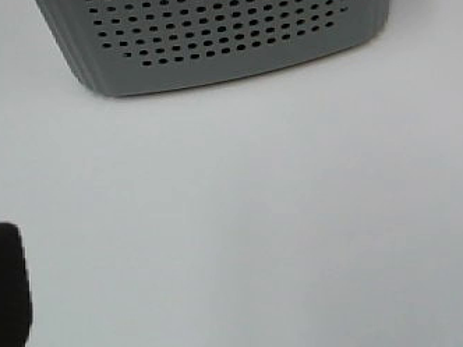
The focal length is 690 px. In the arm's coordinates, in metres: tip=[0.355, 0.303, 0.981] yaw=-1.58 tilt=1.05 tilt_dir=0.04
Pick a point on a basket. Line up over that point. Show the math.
Basket: at (240, 14)
Where the gripper would land: below the picture
Offset right in the picture ≈ -0.042 m
Offset up in the picture ≈ 0.255 m
Picture right, in the arm's axes = (cos(yaw), sin(yaw)) = (cos(-1.58), sin(-1.58)) = (-0.009, -1.000)
Picture up, in the arm's axes = (-sin(yaw), cos(yaw)) = (1.000, -0.009)
Move = offset right × picture right + offset up × picture up = -0.042 × (-0.009, -1.000) + 0.255 × (1.000, -0.009) = (0.255, 0.040) m
New position = tip + move = (0.355, 0.303) + (0.255, 0.040) = (0.610, 0.343) m
Length of the move = √(0.255² + 0.040²) = 0.258 m
Lined up before the move (within 0.02 m)? 0.258 ≥ 0.02, so no
